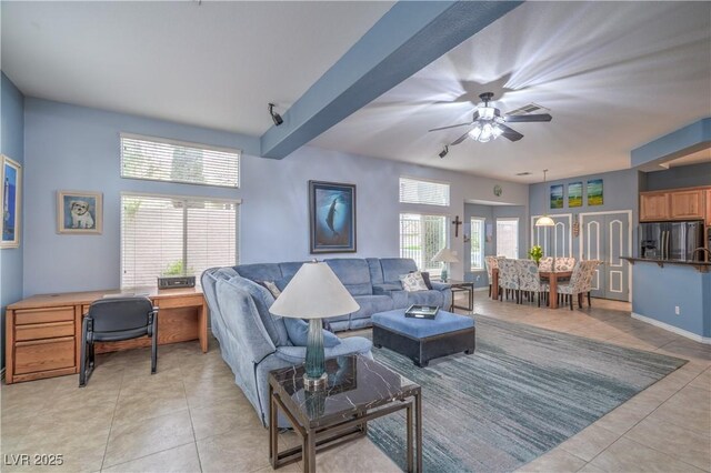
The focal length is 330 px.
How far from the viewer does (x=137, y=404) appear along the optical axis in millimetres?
2678

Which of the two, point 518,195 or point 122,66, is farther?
point 518,195

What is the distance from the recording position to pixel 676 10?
224 cm

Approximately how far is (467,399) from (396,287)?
114 inches

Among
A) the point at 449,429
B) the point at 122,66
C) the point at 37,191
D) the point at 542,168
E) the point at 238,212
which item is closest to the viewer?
the point at 449,429

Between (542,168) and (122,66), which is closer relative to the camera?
(122,66)

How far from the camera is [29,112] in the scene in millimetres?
3592

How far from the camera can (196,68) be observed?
302 cm

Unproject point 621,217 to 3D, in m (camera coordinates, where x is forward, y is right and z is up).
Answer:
(7.36, 5.91, 0.43)

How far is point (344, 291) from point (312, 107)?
221 cm

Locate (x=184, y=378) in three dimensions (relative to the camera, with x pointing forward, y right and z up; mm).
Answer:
(3195, -1645, -1366)

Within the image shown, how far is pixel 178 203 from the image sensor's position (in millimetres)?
4449

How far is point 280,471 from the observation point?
1.90m

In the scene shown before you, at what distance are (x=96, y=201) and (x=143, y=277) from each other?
1047 millimetres

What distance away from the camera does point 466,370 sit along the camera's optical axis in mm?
3355

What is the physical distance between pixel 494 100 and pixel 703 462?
334cm

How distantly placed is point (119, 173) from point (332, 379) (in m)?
3.86

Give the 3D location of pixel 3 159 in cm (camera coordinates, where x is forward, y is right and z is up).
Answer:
(301, -320, 70)

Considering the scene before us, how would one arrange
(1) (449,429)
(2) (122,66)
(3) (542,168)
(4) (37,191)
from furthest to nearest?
(3) (542,168)
(4) (37,191)
(2) (122,66)
(1) (449,429)

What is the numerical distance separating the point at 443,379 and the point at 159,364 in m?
2.96

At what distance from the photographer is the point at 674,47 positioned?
2641 millimetres

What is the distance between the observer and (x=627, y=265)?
23.8ft

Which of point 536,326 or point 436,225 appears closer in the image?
point 536,326
